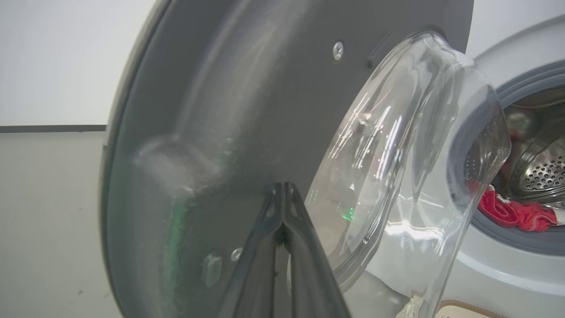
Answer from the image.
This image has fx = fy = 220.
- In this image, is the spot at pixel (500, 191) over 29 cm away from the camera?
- yes
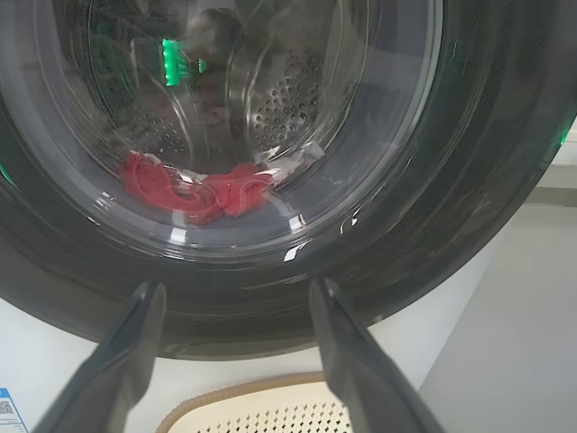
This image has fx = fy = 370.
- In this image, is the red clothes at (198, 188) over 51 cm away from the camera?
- no
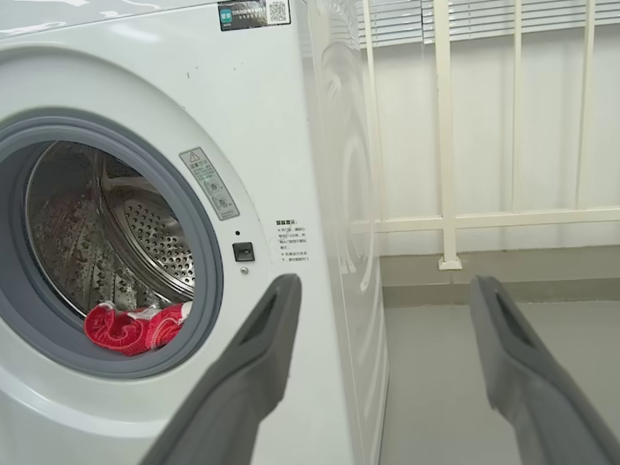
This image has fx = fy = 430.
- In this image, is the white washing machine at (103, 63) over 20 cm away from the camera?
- yes
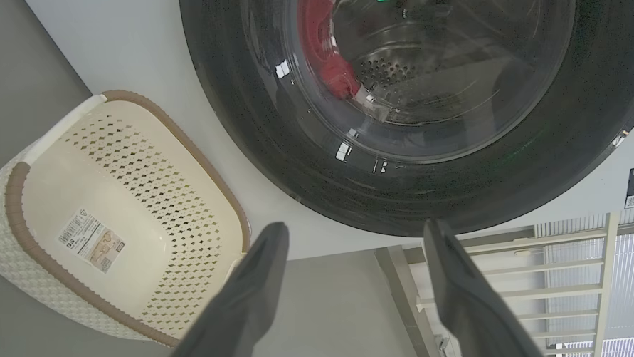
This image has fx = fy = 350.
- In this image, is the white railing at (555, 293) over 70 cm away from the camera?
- yes
